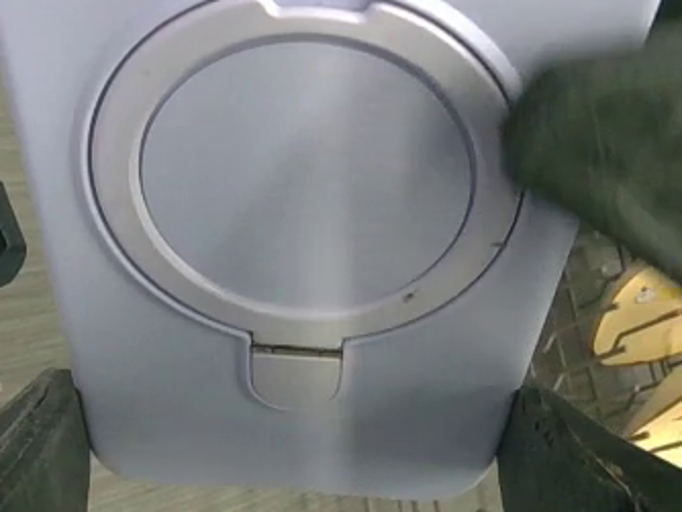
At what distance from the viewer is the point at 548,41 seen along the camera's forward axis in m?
0.093

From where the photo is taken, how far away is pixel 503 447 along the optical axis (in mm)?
139

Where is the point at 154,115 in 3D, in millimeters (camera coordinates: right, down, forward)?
(-23, -17, 98)

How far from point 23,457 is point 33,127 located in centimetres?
4.2

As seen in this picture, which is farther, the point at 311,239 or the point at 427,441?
the point at 427,441

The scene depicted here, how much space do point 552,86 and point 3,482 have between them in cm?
7.6

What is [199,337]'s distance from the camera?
4.83 inches

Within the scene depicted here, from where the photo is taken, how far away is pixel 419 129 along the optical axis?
100 mm

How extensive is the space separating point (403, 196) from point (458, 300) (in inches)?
0.81

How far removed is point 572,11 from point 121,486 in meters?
0.378

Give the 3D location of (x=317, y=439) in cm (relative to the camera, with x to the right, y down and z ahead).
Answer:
(-0.4, 3.2, 14.0)

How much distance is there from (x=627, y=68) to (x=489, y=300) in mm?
47

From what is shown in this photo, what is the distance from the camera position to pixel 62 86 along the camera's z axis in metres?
0.096

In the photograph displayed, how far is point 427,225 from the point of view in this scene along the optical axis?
0.109 m

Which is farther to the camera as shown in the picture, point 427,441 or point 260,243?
point 427,441

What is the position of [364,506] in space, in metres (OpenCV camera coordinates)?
(0.014, 0.156, 0.492)

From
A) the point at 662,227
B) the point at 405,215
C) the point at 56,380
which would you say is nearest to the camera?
the point at 662,227

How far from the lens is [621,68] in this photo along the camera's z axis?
0.258 feet

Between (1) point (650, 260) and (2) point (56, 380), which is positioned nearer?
(1) point (650, 260)

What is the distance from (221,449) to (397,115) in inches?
2.90

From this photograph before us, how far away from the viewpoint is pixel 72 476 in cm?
11.9

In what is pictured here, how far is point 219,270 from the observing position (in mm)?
114

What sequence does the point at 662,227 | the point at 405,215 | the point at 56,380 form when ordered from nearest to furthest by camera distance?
the point at 662,227
the point at 405,215
the point at 56,380
